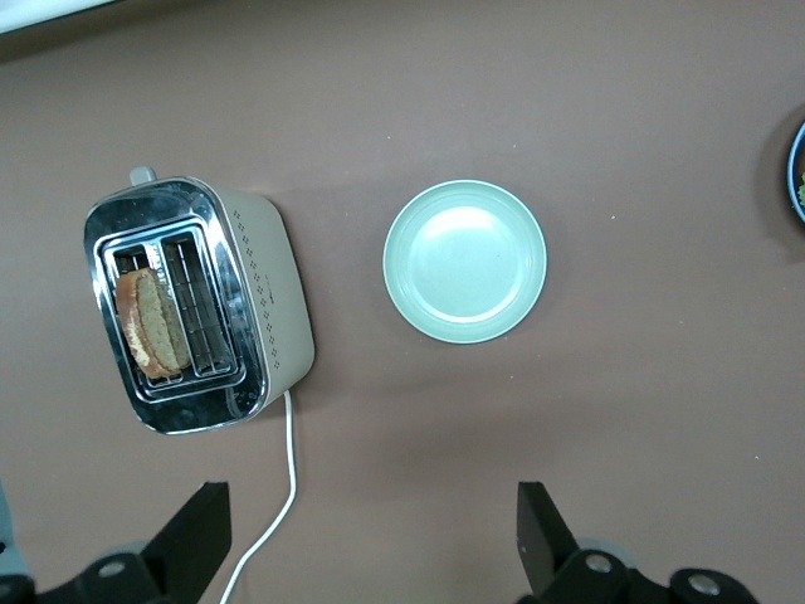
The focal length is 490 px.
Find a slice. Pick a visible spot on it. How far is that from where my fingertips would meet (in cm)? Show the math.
Where the fingertips would meet: pixel (375, 491), depth ≈ 16.4 cm
Slice: pixel (146, 308), depth ≈ 44.3 cm
Forward = object depth - fingertip depth = 44.3 - 16.4 = 27.9 cm
Right of the fingertips ≈ -22.7 cm
Down from the fingertips ≈ -6.1 cm
Total distance = √(forward² + right² + down²) = √(27.9² + (-22.7)² + (-6.1)²) = 36.5 cm
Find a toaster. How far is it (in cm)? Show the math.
Pixel: (214, 242)
Edge pixels: (166, 179), (237, 422)
Apparent span = √((237 - 166)² + (422 - 179)²) = 253 px
Real span ≈ 24.3 cm
Distance from the camera = focal length × real span / apparent span = 490 × 24.3 / 253 = 47.1 cm
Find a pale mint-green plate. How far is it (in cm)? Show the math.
Pixel: (466, 257)
Edge pixels: (384, 261), (546, 261)
Apparent span = 546 - 384 = 162 px
Real span ≈ 19.7 cm
Distance from the camera = focal length × real span / apparent span = 490 × 19.7 / 162 = 59.6 cm
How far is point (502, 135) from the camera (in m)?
0.595
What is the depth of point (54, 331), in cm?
68.8
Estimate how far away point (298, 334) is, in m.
0.584
